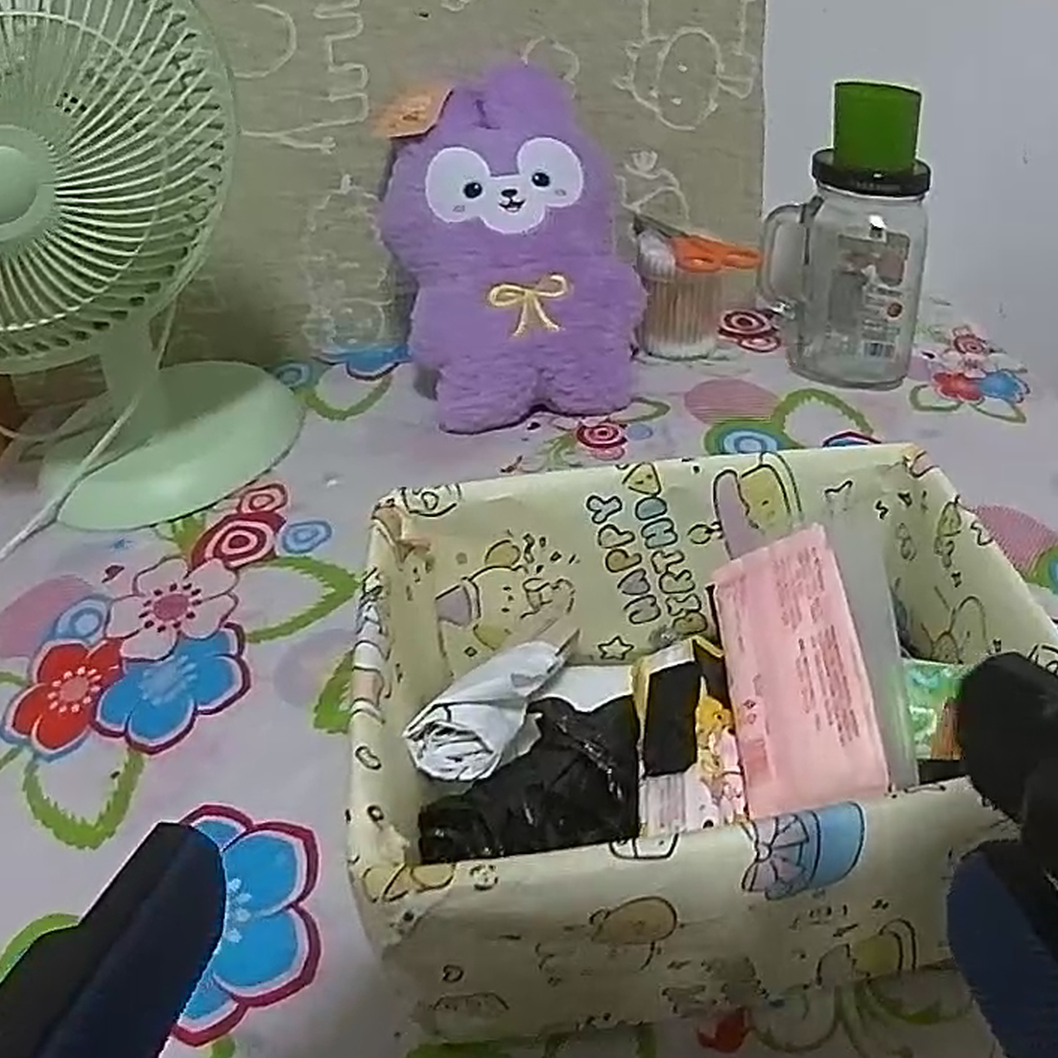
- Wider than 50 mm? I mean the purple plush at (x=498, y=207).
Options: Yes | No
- Yes
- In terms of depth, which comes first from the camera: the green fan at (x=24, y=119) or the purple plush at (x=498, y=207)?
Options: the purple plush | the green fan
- the green fan
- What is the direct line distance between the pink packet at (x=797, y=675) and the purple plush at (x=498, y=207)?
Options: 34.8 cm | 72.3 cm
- 34.8 cm
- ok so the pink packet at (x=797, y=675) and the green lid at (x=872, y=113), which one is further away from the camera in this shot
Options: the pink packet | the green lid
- the green lid
